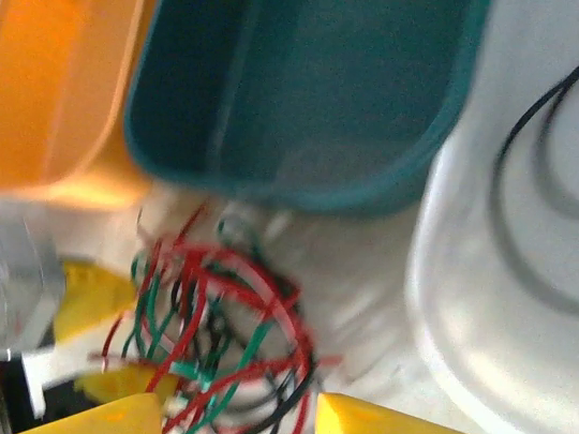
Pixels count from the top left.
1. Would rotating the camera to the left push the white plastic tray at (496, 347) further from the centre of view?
Yes
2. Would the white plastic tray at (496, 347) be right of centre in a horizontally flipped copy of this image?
No
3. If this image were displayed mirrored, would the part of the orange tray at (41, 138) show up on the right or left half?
Right
